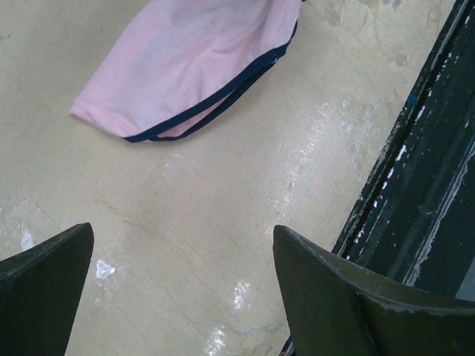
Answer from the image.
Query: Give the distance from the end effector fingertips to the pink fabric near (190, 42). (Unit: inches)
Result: 7.3in
